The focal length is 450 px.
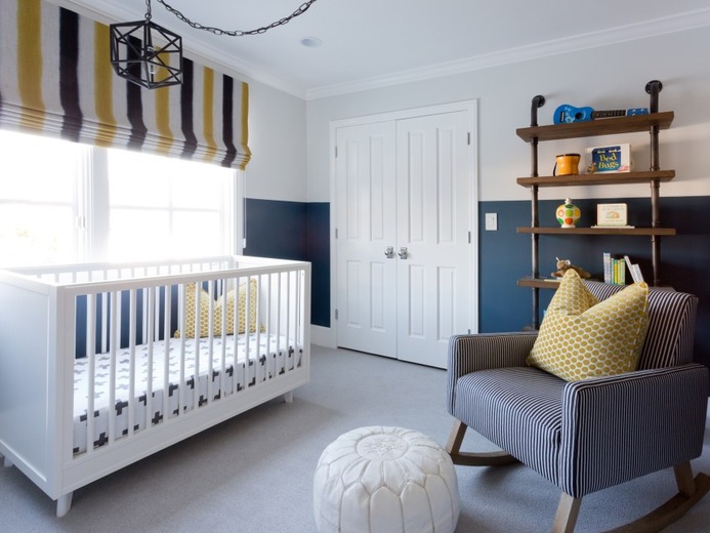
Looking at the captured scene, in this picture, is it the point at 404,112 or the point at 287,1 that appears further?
the point at 404,112

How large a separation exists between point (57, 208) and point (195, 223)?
87cm

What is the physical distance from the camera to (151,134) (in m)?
2.62

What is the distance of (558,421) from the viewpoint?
1.48 m

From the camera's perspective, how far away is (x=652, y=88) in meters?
2.51

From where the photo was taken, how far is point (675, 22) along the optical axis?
2.57 meters

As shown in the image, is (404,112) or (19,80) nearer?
(19,80)

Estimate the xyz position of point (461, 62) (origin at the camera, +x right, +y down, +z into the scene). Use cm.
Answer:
(76, -147, 324)

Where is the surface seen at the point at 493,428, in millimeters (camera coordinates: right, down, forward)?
(530, 621, 1726)

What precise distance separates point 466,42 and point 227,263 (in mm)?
2192

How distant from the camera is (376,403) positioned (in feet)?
9.06

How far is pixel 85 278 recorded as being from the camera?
2430mm

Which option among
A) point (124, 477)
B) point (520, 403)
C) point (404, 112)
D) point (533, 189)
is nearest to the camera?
point (520, 403)

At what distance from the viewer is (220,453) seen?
214cm

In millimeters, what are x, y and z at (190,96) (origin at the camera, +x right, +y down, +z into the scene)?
(-1041, -1071, 2864)

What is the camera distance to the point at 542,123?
299 centimetres

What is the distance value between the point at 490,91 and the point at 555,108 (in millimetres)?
472

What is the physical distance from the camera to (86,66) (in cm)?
232

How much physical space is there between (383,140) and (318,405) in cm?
211

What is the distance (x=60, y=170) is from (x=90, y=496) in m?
1.60

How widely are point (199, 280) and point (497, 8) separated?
2.15 metres

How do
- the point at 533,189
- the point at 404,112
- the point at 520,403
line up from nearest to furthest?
the point at 520,403 → the point at 533,189 → the point at 404,112

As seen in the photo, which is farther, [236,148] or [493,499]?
[236,148]
